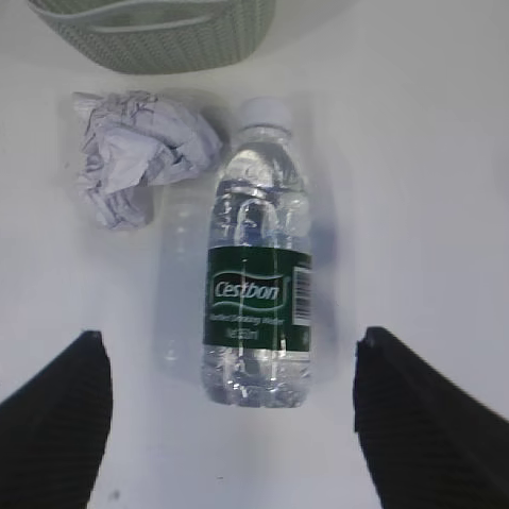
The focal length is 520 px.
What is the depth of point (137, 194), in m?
0.35
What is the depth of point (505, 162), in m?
0.33
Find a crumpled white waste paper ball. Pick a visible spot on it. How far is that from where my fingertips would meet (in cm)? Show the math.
Where the fingertips would meet: pixel (228, 344), depth ~ 12.1 cm
Crumpled white waste paper ball: pixel (137, 151), depth ~ 30.6 cm
Ahead = object depth - fingertip depth = 30.6 - 12.1 = 18.5 cm
Right of the fingertips ~ -5.5 cm
Down from the fingertips ~ -7.5 cm
Distance = sqrt(ahead**2 + right**2 + down**2) = sqrt(18.5**2 + (-5.5)**2 + (-7.5)**2) = 20.7 cm
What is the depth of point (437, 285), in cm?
31.5
